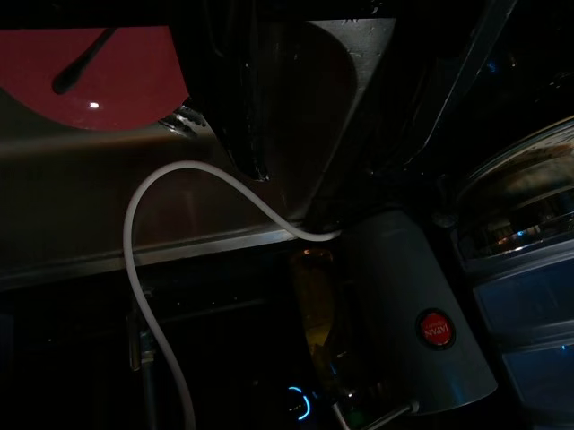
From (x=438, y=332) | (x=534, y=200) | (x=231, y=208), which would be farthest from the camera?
(x=231, y=208)

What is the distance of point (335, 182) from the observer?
40.1 centimetres

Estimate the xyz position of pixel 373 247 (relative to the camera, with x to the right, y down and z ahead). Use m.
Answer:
(0.116, 0.034, 0.457)

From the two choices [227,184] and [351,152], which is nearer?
[351,152]

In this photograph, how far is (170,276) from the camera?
21.02 inches

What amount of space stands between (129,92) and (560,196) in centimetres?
47.6

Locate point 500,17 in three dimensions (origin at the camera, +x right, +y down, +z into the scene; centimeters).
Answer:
(3.8, -3.6, 6.1)

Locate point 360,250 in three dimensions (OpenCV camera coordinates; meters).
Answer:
(0.102, 0.039, 0.469)

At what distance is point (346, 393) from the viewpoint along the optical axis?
0.506 meters

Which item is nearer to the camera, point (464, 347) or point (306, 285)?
point (464, 347)

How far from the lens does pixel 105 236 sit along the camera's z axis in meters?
0.480

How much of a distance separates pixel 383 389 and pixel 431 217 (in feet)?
0.792

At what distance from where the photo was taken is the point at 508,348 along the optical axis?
518 millimetres

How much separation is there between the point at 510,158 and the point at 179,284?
0.471 meters

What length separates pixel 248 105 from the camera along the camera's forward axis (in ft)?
0.242

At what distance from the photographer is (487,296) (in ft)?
1.803

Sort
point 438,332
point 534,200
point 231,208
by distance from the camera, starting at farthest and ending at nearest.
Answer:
point 231,208
point 438,332
point 534,200

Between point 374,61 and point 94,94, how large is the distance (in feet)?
1.086

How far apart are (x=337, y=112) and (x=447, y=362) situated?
30.5 centimetres

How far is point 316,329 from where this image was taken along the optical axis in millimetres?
539

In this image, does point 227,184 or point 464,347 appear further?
point 227,184

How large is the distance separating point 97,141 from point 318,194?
33.2cm

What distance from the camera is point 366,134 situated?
12.96 inches
